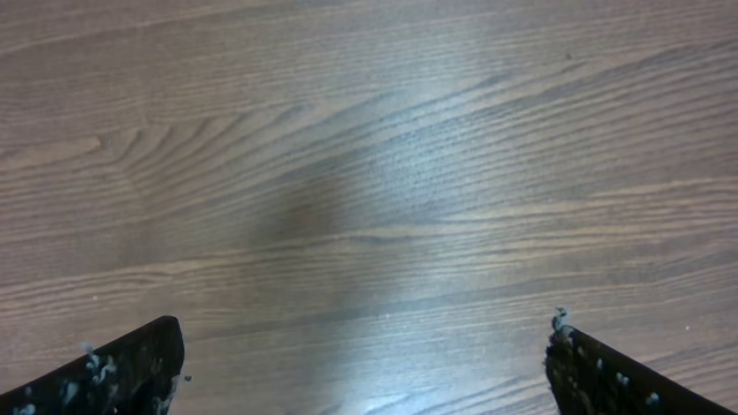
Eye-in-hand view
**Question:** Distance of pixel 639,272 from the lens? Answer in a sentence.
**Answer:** Pixel 639,272 appears at a camera distance of 13.8 inches.

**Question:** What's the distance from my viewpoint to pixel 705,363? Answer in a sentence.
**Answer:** The scene depth at pixel 705,363 is 14.1 inches.

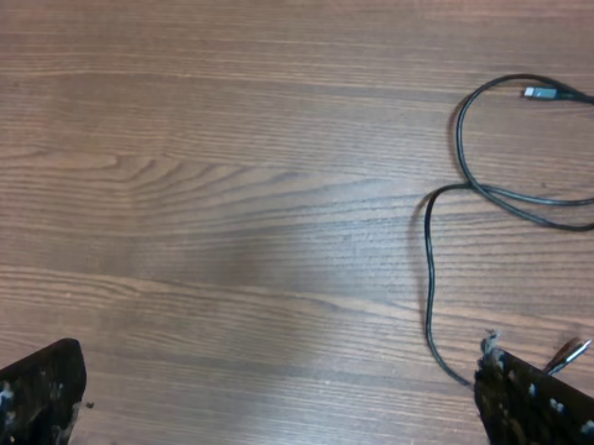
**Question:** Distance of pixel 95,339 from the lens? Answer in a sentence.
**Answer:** Pixel 95,339 appears at a camera distance of 15.7 inches.

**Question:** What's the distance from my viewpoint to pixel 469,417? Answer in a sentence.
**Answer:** The scene depth at pixel 469,417 is 15.2 inches.

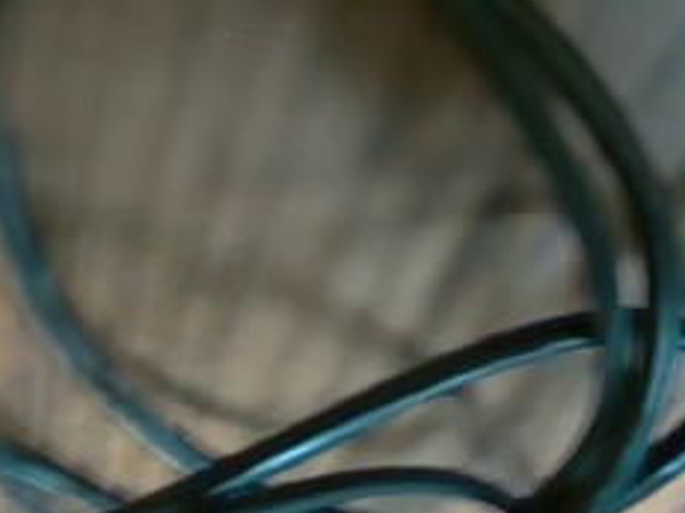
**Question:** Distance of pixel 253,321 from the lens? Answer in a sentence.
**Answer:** Pixel 253,321 appears at a camera distance of 6.0 inches.

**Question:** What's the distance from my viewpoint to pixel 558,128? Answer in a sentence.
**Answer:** The scene depth at pixel 558,128 is 4.9 inches.

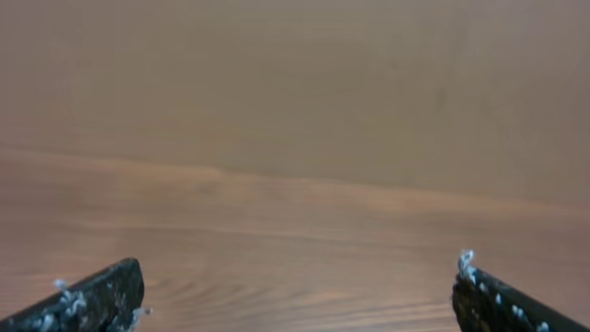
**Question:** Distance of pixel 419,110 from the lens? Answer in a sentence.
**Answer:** Pixel 419,110 appears at a camera distance of 21.7 inches.

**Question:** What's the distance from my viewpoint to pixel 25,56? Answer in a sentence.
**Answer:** The scene depth at pixel 25,56 is 19.8 inches.

